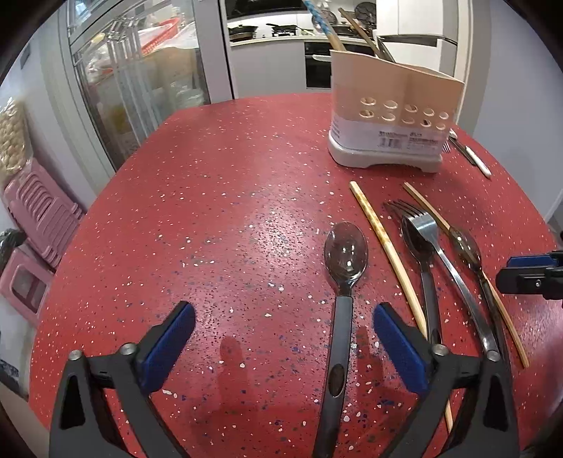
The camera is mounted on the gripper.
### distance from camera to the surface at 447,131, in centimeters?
Looks like 18.9 centimeters.

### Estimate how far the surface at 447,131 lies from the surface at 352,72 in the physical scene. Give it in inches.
I'd say 5.7 inches.

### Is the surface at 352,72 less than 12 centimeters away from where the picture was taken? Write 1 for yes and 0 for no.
0

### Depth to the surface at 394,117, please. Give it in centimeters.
I'd say 18.8 centimeters.

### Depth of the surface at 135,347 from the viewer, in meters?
0.063 meters or so.

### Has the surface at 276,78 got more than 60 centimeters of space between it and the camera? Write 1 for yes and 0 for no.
1

